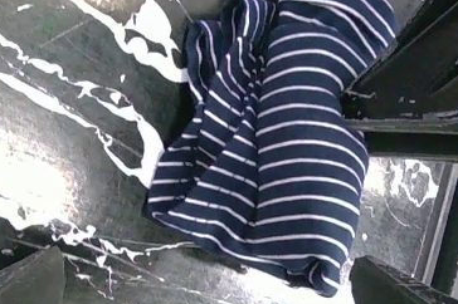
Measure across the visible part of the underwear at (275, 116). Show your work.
True size ≈ 6.3 cm
Endpoints: (192, 97), (361, 137)
Size in pixels = √((361 − 192)² + (137 − 97)²) = 174 px
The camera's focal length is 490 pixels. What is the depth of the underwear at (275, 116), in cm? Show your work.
Distance from the camera = focal length × true size ÷ size in pixels = 490 × 6.3 ÷ 174 = 17.7 cm
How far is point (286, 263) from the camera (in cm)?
16.9
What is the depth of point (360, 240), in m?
0.249
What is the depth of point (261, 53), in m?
0.179
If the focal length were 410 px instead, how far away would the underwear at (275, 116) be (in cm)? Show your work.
Distance from the camera = focal length × true size ÷ size in pixels = 410 × 6.3 ÷ 174 = 14.8 cm
